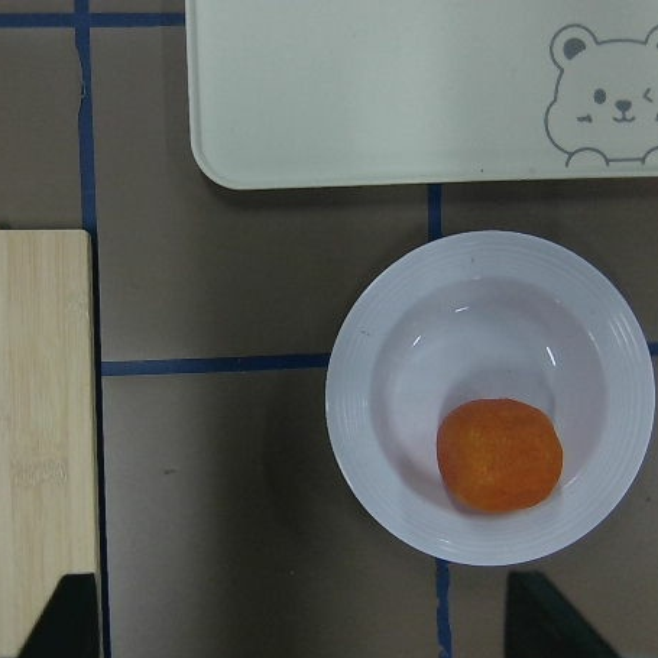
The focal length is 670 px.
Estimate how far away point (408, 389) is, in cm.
46.8
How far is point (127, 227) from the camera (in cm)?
46.3
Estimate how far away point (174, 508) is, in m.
0.47
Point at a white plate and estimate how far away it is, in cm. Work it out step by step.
Location: (482, 314)
Opposite edges: (373, 515), (608, 281)
Span in the image = √((608 − 373)² + (515 − 281)²) = 332 px
Physical span ≈ 22.2 cm
Distance = focal length × physical span ÷ span in the image = 670 × 22.2 ÷ 332 = 44.8 cm
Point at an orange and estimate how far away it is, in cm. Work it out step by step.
Location: (498, 447)
Opposite edges: (437, 456), (561, 456)
Span in the image = 561 − 437 = 124 px
Physical span ≈ 7.5 cm
Distance = focal length × physical span ÷ span in the image = 670 × 7.5 ÷ 124 = 40.5 cm
